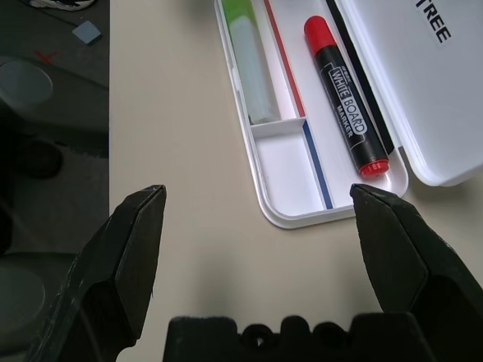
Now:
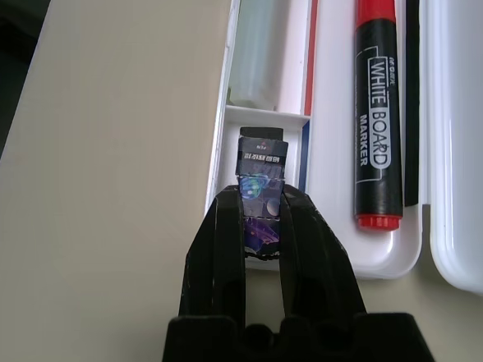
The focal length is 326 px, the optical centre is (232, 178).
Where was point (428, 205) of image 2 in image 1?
[401, 147]
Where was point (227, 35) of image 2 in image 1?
[233, 84]
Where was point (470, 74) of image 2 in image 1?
[393, 60]
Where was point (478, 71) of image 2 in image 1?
[397, 57]
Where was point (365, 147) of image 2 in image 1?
[347, 125]
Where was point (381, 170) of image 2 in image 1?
[363, 134]
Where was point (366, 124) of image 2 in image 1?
[342, 110]
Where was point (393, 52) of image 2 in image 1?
[342, 62]
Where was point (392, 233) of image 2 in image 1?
[385, 172]
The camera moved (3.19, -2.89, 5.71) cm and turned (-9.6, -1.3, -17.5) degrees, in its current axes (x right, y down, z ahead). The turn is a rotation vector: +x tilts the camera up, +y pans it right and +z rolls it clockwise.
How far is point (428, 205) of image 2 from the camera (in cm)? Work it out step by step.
Same point in image 1: (401, 147)
Lens distortion: small
With the camera's turn undone = (401, 147) rotated by (9.6, 1.3, 17.5) degrees = (423, 146)
Shift in y = 146 - 205 = -59 px
Pixels from centre = 146 - 178 = -32 px
Depth = (focal length × move down - pixels from centre × move ahead) / shift = (326 × (-2.89) - (-32) × 5.71) / (-59) = (-942.14 - (-182.72)) / (-59) = -759.42 / (-59) = 12.9 cm
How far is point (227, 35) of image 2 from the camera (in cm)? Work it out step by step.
Same point in image 1: (233, 84)
Lens distortion: small
With the camera's turn undone = (233, 84) rotated by (9.6, 1.3, 17.5) degrees = (279, 28)
Shift in x = 279 - 227 = 52 px
Pixels from centre = 279 - 232 = 47 px
Depth = (focal length × move right - pixels from centre × move ahead) / shift = (326 × 3.19 - 47 × 5.71) / 52 = (1039.94 - 268.37) / 52 = 771.57 / 52 = 14.8 cm
